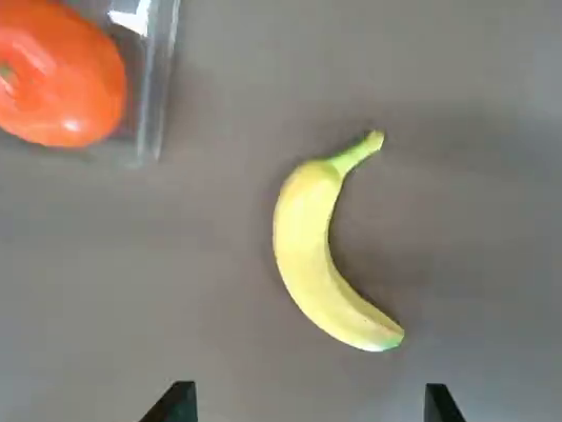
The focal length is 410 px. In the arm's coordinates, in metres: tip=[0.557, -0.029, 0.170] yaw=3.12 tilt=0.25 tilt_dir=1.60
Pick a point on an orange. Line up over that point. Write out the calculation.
Orange: at (54, 68)
Spot straight below the gripper: (323, 250)
Gap right in the picture ≈ -0.132 m
Gap up in the picture ≈ 0.119 m
Picture right, in the arm's axes = (cos(yaw), sin(yaw)) = (cos(3.12), sin(3.12)) = (-1.000, 0.022)
Picture up, in the arm's axes = (-sin(yaw), cos(yaw)) = (-0.022, -1.000)
Move = gap right × picture right + gap up × picture up = -0.132 × (-1.000, 0.022) + 0.119 × (-0.022, -1.000) = (0.129, -0.122) m
New position = tip + move = (0.557, -0.029) + (0.129, -0.122) = (0.686, -0.151) m
Length of the move = √(0.129² + (-0.122)²) = 0.178 m
Lined up already (within 0.02 m)? 0.178 ≥ 0.02, so no
